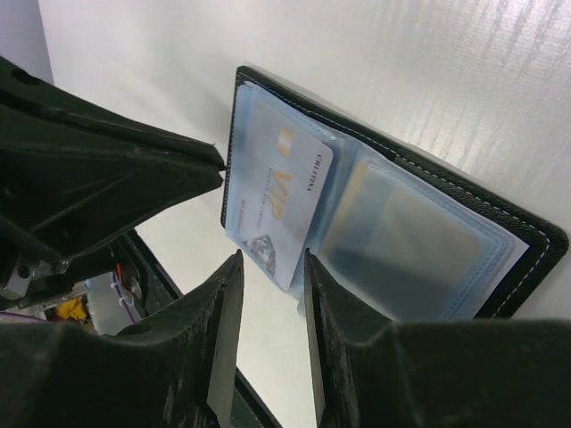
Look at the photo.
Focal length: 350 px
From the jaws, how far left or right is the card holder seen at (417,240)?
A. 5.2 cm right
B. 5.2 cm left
A

